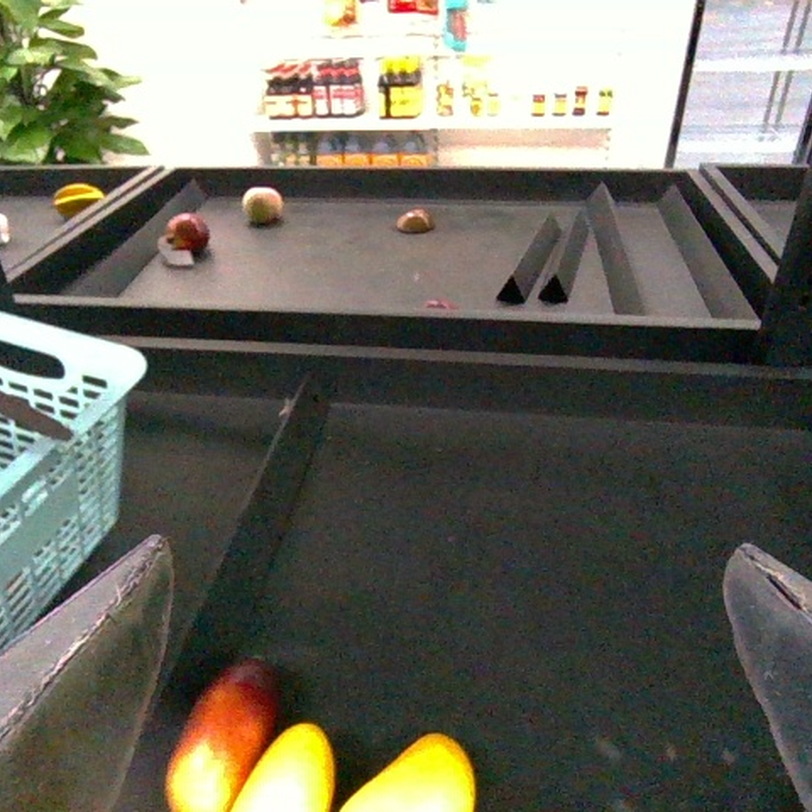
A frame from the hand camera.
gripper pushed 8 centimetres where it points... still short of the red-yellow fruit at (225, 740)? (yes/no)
Yes.
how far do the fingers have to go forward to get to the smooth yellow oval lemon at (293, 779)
17.4 centimetres.
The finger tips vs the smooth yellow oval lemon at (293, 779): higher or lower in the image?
Higher.
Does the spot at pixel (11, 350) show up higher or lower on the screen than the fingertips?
Higher.
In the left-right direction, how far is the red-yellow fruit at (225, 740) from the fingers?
Left: 12.0 centimetres.
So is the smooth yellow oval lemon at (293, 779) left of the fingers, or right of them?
Left.
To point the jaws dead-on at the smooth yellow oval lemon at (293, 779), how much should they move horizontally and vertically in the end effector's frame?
Left: 7.1 centimetres / down: 34.1 centimetres.
